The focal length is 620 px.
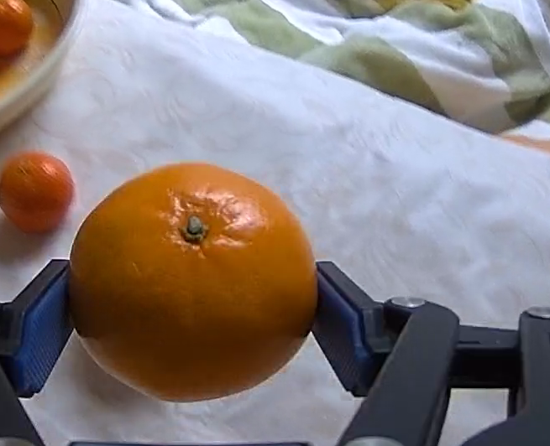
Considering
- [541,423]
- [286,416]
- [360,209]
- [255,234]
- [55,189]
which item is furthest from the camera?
[360,209]

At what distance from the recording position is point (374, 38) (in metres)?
0.511

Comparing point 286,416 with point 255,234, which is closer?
point 255,234

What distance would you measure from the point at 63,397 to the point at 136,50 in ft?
0.653

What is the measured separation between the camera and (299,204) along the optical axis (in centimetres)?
28.2

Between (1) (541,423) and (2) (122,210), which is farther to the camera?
(2) (122,210)

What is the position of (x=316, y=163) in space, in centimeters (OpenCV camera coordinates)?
(2.0, -2.8, 29.6)

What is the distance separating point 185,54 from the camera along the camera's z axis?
0.338 meters

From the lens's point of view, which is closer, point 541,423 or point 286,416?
point 541,423

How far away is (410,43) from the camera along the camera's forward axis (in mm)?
510

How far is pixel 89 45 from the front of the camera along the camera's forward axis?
0.337 m

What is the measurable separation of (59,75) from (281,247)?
24.7cm

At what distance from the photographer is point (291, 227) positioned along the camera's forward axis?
0.130 meters

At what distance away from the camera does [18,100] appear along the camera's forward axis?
275 mm

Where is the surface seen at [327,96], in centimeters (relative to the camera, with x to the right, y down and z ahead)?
(2.8, -6.6, 32.7)

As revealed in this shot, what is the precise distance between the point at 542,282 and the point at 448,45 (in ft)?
0.998

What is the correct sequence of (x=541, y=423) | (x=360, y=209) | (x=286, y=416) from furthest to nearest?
(x=360, y=209), (x=286, y=416), (x=541, y=423)

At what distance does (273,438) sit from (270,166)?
12.8cm

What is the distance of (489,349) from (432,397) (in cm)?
2.8

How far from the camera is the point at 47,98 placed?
315mm

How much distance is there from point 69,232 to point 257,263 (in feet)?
0.566

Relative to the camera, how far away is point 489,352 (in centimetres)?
9.6

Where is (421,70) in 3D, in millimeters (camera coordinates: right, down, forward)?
(123, -123, 499)
